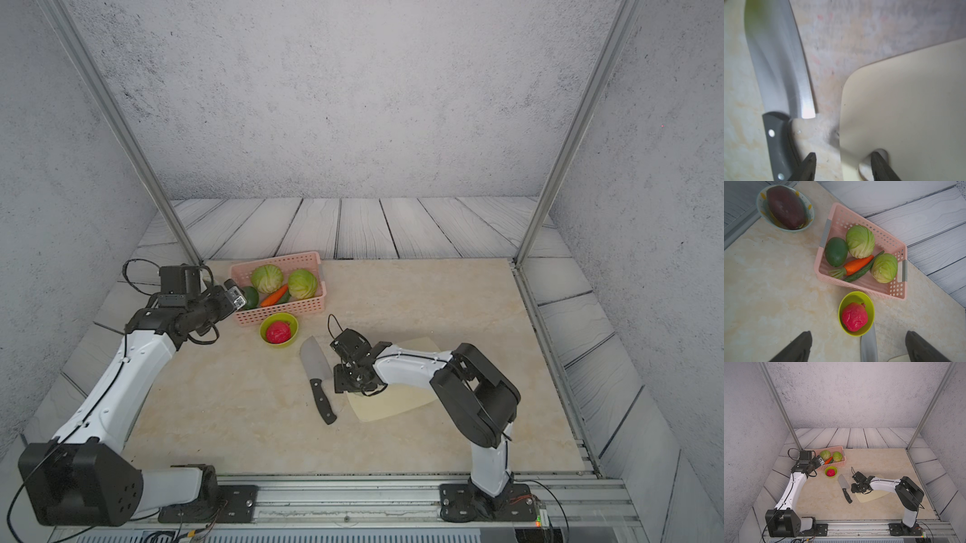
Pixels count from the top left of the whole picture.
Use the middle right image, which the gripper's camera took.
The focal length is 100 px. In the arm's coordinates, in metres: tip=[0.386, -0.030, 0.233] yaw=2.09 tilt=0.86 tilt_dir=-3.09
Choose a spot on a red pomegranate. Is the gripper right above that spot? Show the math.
Red pomegranate: pixel (855, 317)
Where the gripper would land: (818, 315)
Offset right in the picture: about 0.074 m
Offset up in the picture: about -0.002 m
Picture right, in the arm's axes = (cos(yaw), sin(yaw)) = (cos(2.09), sin(2.09)) = (-0.496, 0.868)
Picture up, in the arm's axes = (-sin(yaw), cos(yaw)) = (-0.868, -0.496)
Move = offset right * picture right + offset up * picture up = 0.074 * (-0.496, 0.868) + (-0.002) * (-0.868, -0.496) = (-0.035, 0.065) m
Goal = tip + move = (0.386, -0.030) + (-0.035, 0.065) = (0.351, 0.035) m
Distance to move = sqrt((-0.035)^2 + 0.065^2) = 0.074 m
Lined up (within 0.02 m)? 0.074 >= 0.02, so no
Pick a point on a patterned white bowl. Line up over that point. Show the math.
Patterned white bowl: pixel (761, 212)
Where the gripper would land: (818, 315)
Offset right in the picture: about -0.147 m
Offset up in the picture: about 0.210 m
Picture right, in the arm's axes = (cos(yaw), sin(yaw)) = (cos(2.09), sin(2.09)) = (-0.496, 0.868)
Picture up, in the arm's axes = (-sin(yaw), cos(yaw)) = (-0.868, -0.496)
Move = offset right * picture right + offset up * picture up = -0.147 * (-0.496, 0.868) + 0.210 * (-0.868, -0.496) = (-0.109, -0.232) m
Goal = tip + move = (0.386, -0.030) + (-0.109, -0.232) = (0.277, -0.262) m
Distance to move = sqrt((-0.109)^2 + (-0.232)^2) = 0.256 m
Already lined up (within 0.02 m)? 0.256 >= 0.02, so no
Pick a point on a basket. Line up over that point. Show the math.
Basket: pixel (864, 289)
Where the gripper would land: (818, 315)
Offset right in the picture: about 0.101 m
Offset up in the picture: about 0.064 m
Picture right, in the arm's axes = (cos(yaw), sin(yaw)) = (cos(2.09), sin(2.09)) = (-0.496, 0.868)
Picture up, in the arm's axes = (-sin(yaw), cos(yaw)) = (-0.868, -0.496)
Move = offset right * picture right + offset up * picture up = 0.101 * (-0.496, 0.868) + 0.064 * (-0.868, -0.496) = (-0.106, 0.056) m
Goal = tip + move = (0.386, -0.030) + (-0.106, 0.056) = (0.280, 0.026) m
Distance to move = sqrt((-0.106)^2 + 0.056^2) = 0.120 m
Already lined up (within 0.02 m)? 0.120 >= 0.02, so no
